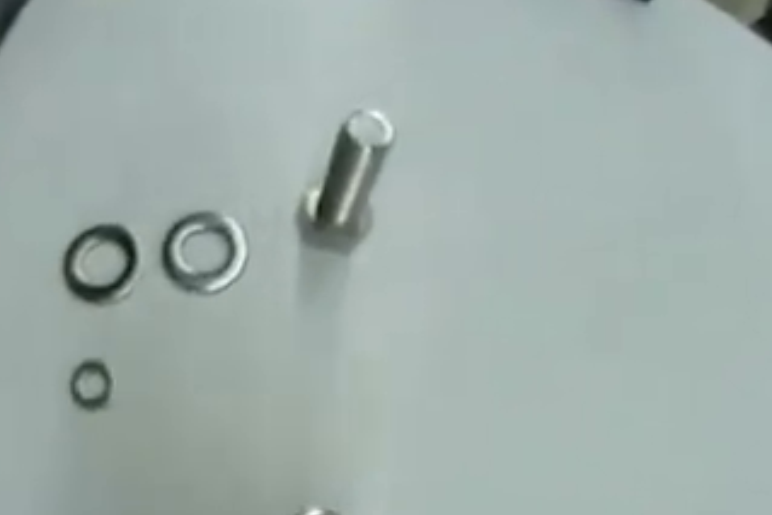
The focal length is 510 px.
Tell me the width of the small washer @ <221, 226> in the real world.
3.5 cm
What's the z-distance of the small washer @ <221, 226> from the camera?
21.5 cm
